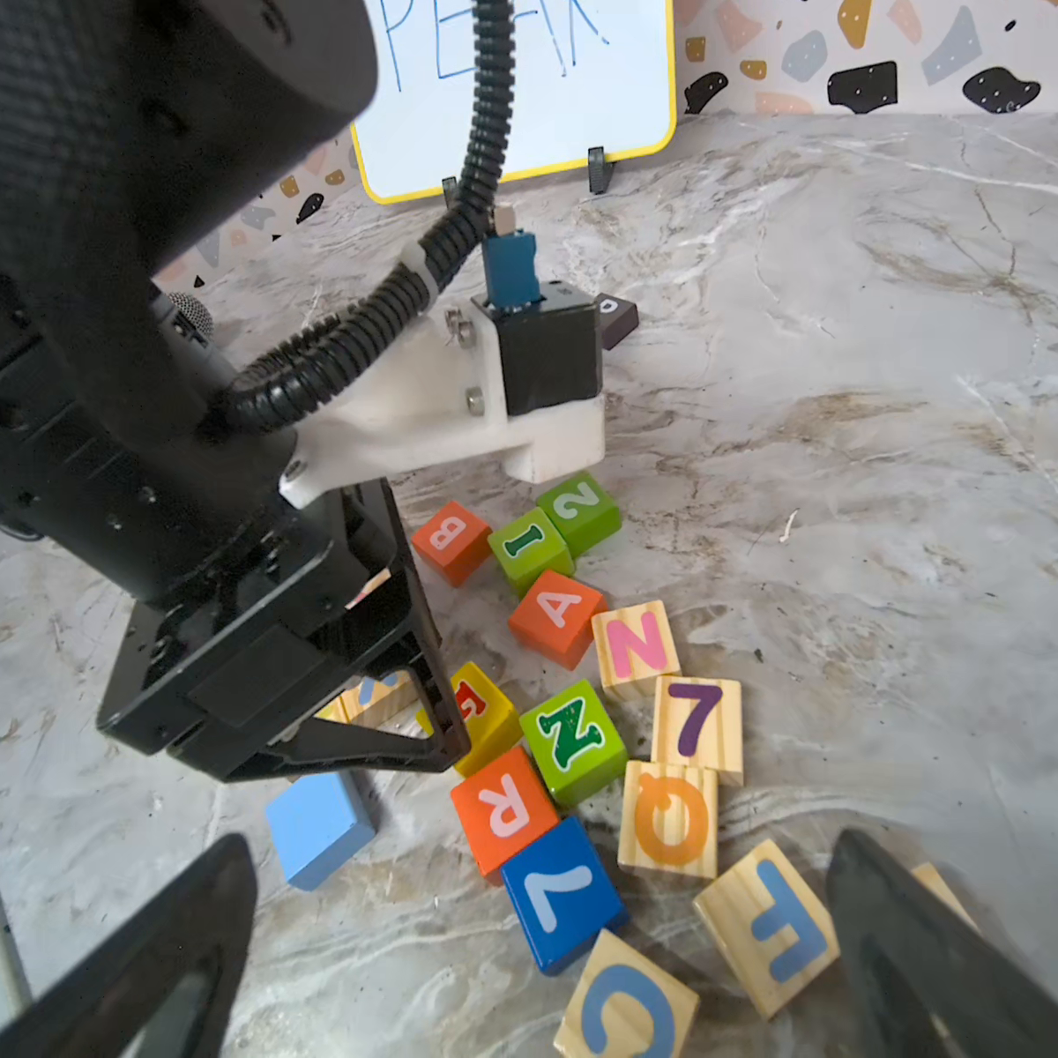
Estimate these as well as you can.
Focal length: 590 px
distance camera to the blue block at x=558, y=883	181 mm
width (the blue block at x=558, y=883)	29 mm
